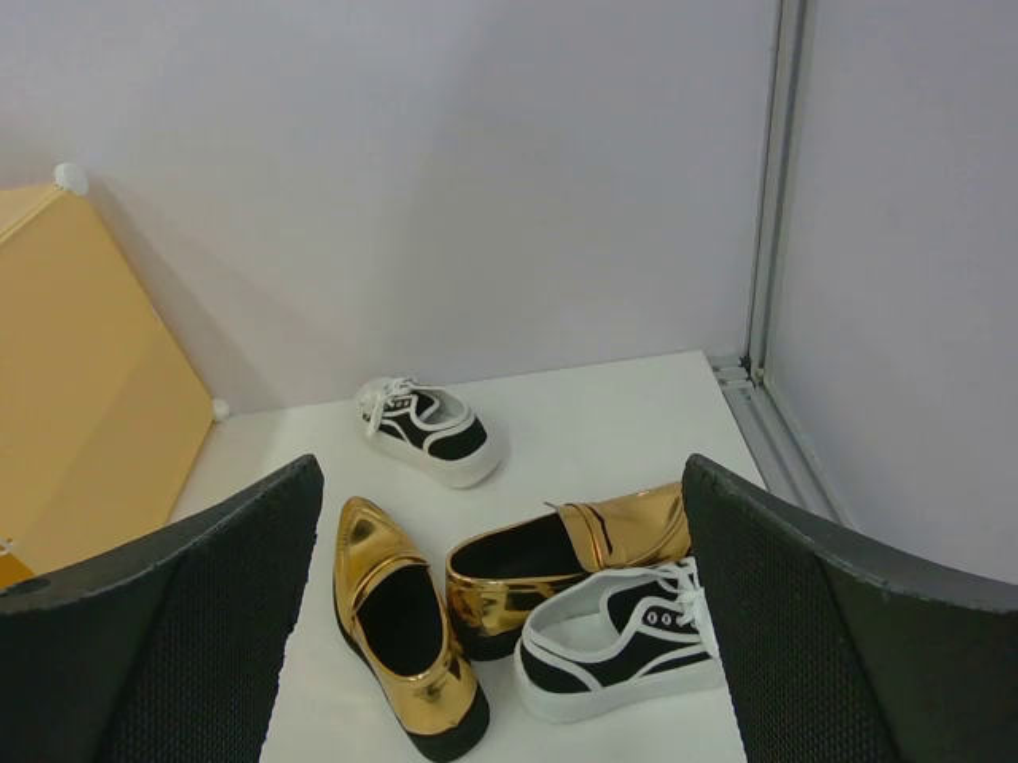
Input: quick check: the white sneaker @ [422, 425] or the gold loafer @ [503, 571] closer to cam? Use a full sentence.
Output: Between the white sneaker @ [422, 425] and the gold loafer @ [503, 571], the one that comes first in depth is the gold loafer.
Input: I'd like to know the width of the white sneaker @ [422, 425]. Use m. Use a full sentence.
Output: The white sneaker @ [422, 425] is roughly 0.095 m across.
